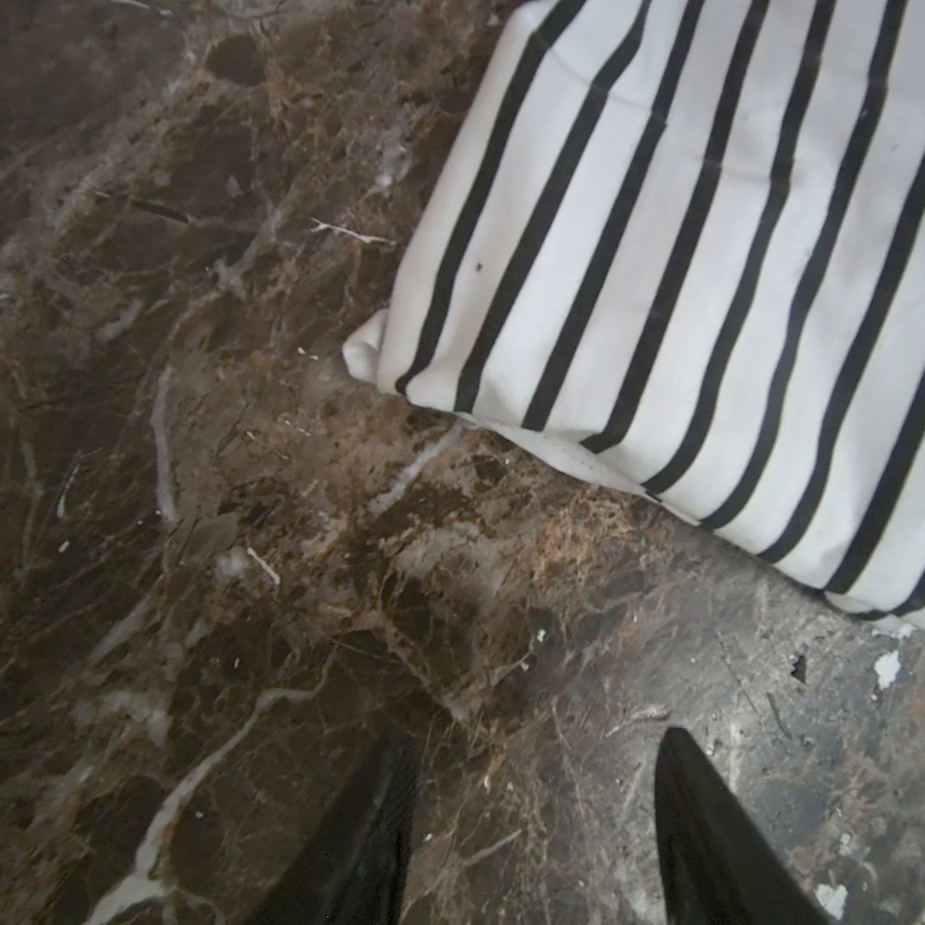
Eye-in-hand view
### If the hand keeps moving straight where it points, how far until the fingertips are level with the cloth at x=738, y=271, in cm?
8 centimeters in the pointing direction.

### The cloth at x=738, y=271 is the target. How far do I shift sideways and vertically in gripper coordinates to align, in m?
It's 0.05 meters to the right and 0.07 meters up in the gripper's frame.

